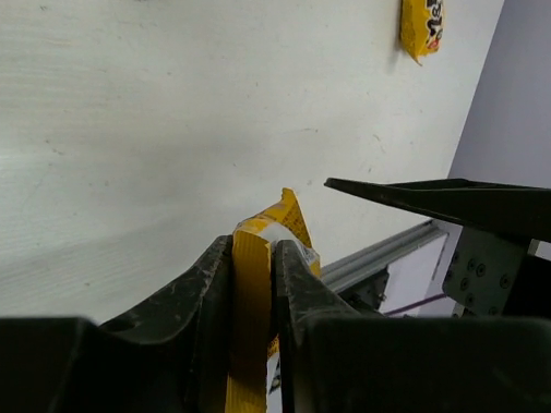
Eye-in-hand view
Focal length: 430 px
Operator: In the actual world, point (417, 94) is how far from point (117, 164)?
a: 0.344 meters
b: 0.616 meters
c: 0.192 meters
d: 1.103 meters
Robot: a
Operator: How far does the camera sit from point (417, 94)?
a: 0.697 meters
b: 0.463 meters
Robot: b
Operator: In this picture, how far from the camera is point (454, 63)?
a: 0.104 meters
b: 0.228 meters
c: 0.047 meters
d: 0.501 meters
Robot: d
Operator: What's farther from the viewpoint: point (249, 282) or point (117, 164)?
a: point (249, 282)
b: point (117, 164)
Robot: b
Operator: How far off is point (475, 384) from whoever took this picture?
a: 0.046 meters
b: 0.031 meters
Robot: b
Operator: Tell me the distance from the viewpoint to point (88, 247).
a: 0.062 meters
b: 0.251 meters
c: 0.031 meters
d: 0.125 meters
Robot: b
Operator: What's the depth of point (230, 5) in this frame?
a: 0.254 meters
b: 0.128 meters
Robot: a
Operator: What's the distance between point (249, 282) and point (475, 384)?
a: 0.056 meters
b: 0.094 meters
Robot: b
